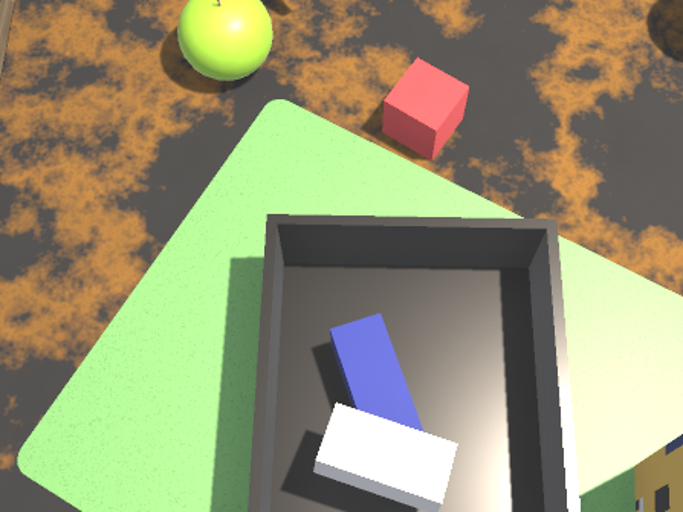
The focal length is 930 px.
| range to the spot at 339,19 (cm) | 79.7 |
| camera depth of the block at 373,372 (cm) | 63.7 |
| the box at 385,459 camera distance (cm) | 59.2 |
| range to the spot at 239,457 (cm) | 65.4 |
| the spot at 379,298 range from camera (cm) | 69.5 |
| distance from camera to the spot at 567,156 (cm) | 74.3 |
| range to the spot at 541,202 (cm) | 72.7 |
